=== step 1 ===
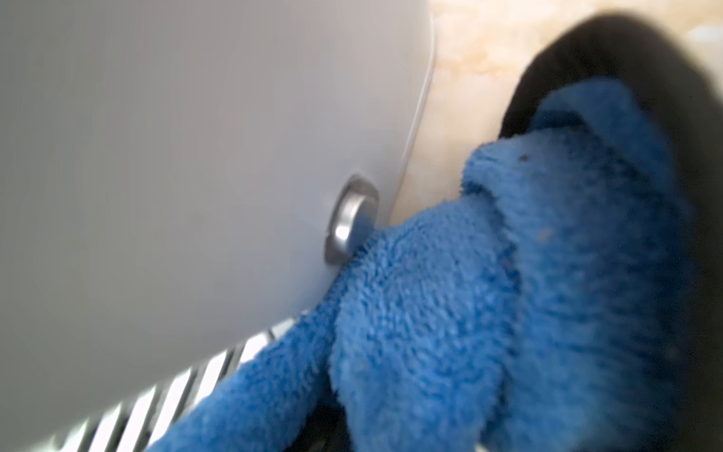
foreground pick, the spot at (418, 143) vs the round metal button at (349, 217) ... the round metal button at (349, 217)
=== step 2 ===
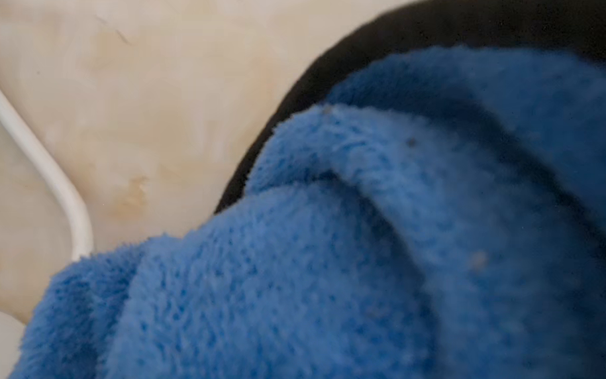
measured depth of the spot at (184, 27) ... 5 inches
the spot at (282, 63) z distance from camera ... 5 inches
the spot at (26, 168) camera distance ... 5 inches
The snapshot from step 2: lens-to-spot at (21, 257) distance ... 5 inches
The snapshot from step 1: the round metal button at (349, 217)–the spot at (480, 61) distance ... 3 inches
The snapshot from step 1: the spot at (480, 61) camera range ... 4 inches
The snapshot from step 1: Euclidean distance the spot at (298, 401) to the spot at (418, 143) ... 3 inches
